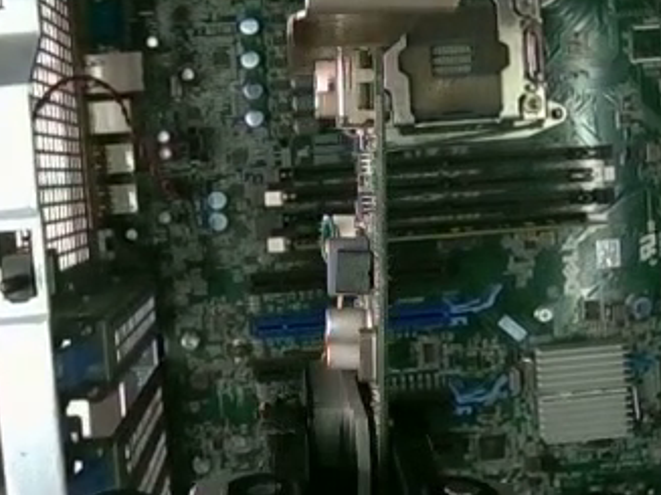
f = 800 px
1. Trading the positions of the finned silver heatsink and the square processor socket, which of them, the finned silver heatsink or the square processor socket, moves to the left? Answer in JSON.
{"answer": "the finned silver heatsink"}
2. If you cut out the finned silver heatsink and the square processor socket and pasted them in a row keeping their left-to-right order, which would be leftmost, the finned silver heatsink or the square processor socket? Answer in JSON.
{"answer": "the square processor socket"}
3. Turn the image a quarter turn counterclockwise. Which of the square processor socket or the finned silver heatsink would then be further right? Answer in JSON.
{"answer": "the finned silver heatsink"}
